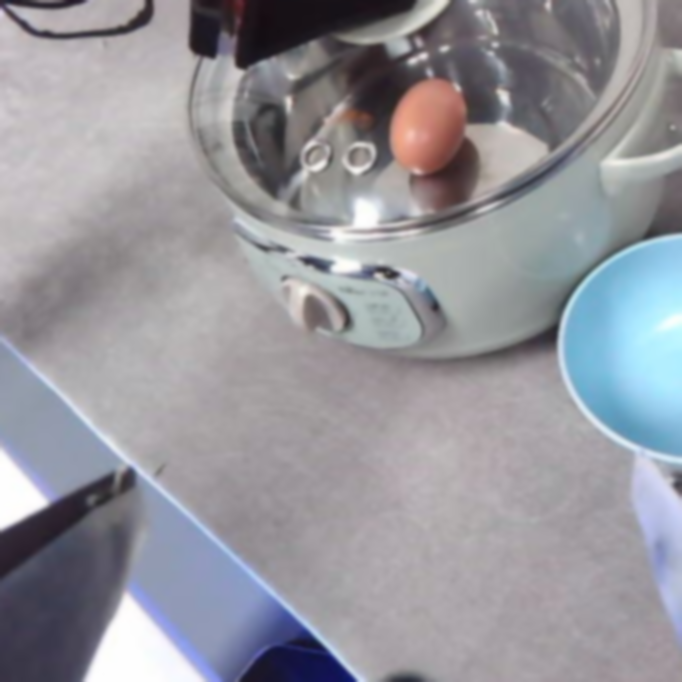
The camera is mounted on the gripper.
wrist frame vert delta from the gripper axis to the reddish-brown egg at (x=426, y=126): up: 3.5 centimetres
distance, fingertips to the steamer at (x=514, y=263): 22.6 centimetres
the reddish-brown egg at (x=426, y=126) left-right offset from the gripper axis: right: 1.9 centimetres
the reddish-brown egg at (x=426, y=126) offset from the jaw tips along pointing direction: 31.4 centimetres
